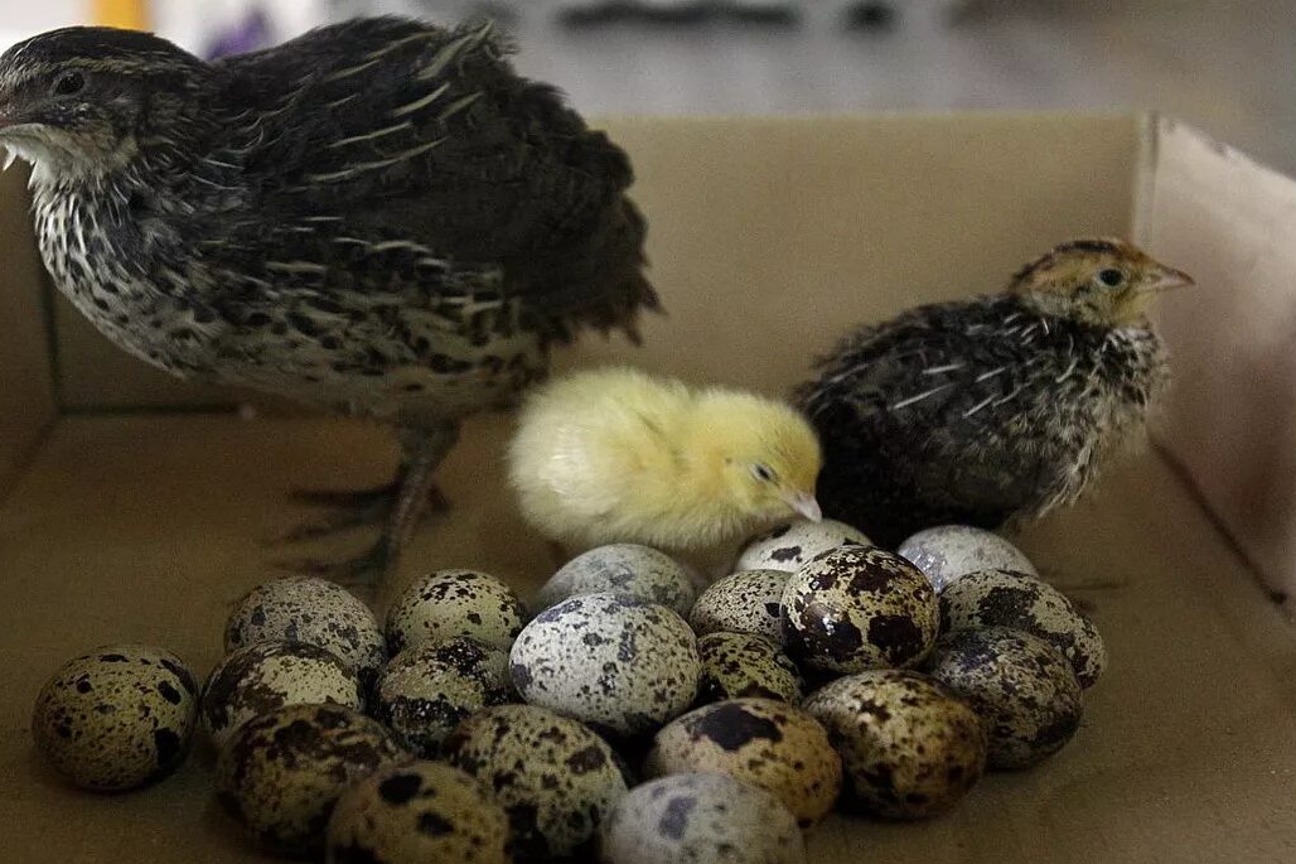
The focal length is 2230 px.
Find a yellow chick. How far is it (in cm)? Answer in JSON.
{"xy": [658, 463], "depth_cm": 45.8}
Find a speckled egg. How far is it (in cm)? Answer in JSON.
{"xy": [755, 752], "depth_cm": 37.4}
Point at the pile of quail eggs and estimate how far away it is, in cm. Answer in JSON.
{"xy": [599, 714], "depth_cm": 39.0}
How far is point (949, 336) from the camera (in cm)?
46.6
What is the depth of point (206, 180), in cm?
43.9
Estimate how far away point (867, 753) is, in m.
0.384
